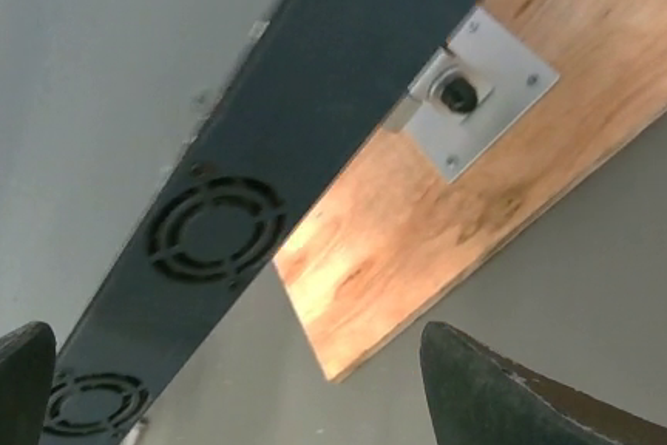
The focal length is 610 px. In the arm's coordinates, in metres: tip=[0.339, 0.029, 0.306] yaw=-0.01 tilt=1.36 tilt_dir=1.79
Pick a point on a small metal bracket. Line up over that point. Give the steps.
Small metal bracket: pixel (485, 54)
Spot straight below the gripper: (621, 425)
Gap right in the image ≈ -0.029 m
Gap up in the image ≈ 0.260 m
Image right, in the arm's axes = (cos(yaw), sin(yaw)) = (cos(-0.01), sin(-0.01)) = (1.000, -0.010)
Image up, in the arm's axes = (-sin(yaw), cos(yaw)) = (0.010, 1.000)
Move = gap right × image right + gap up × image up = -0.029 × (1.000, -0.010) + 0.260 × (0.010, 1.000) = (-0.026, 0.260) m
New position = tip + move = (0.339, 0.029) + (-0.026, 0.260) = (0.313, 0.289) m
Length of the move = √((-0.026)² + 0.260²) = 0.261 m
Already lined up (within 0.02 m)? 0.261 ≥ 0.02, so no
